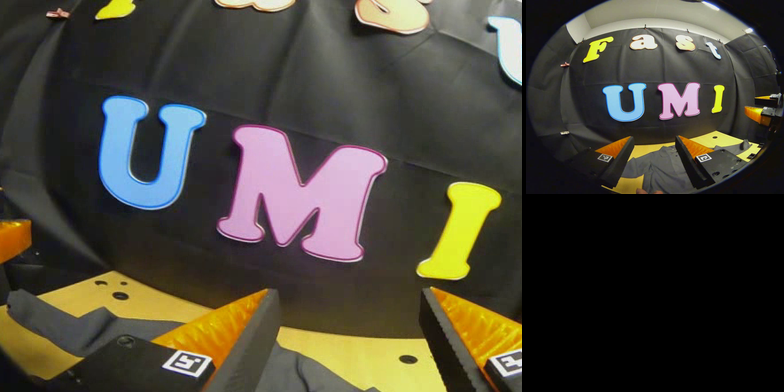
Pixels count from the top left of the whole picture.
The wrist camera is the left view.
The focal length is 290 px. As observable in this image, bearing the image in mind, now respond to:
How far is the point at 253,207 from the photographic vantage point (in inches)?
25.55

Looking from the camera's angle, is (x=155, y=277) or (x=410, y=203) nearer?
(x=410, y=203)

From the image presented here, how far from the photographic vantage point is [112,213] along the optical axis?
0.757 m

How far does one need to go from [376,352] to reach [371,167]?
556 mm

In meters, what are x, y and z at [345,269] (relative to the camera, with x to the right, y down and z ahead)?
(0.191, 0.205, 0.642)

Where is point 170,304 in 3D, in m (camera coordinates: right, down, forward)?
(-0.296, 0.361, 0.778)

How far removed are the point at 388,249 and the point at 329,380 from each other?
1.259 feet

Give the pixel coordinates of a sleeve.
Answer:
[69,323]

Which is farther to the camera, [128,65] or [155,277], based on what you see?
[155,277]

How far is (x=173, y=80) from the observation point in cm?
66.3

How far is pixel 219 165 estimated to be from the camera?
0.655m

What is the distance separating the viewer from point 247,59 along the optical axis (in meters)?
0.623

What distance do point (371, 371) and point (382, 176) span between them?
21.18 inches

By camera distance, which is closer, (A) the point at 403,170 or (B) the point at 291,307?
(A) the point at 403,170

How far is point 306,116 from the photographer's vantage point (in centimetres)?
60.5

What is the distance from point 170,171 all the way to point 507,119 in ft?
2.857

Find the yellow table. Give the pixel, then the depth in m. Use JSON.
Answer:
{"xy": [361, 358], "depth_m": 0.587}

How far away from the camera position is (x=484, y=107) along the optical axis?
511 millimetres

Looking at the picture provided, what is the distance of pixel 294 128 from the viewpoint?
2.007ft
